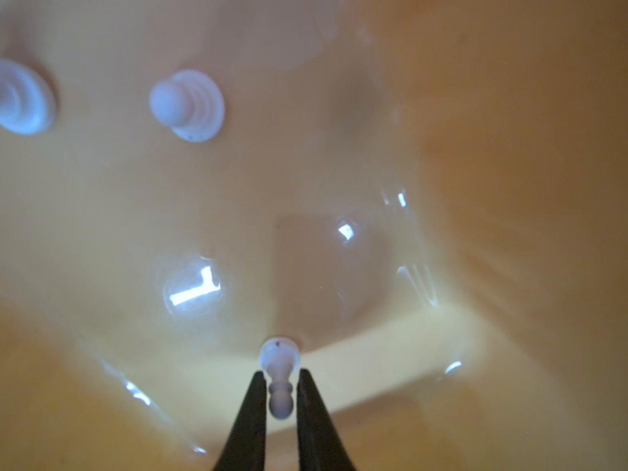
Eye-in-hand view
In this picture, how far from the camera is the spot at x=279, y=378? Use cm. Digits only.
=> 9.1
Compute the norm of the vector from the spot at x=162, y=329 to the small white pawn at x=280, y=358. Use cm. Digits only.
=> 4.5
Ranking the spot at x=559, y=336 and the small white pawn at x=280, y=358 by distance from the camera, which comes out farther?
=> small white pawn at x=280, y=358
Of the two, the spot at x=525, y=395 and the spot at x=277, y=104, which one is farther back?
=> spot at x=525, y=395
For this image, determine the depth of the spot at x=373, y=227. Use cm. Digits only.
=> 8.8
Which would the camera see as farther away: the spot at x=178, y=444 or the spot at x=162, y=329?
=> spot at x=178, y=444
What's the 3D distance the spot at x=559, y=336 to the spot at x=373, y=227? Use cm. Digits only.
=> 4.9
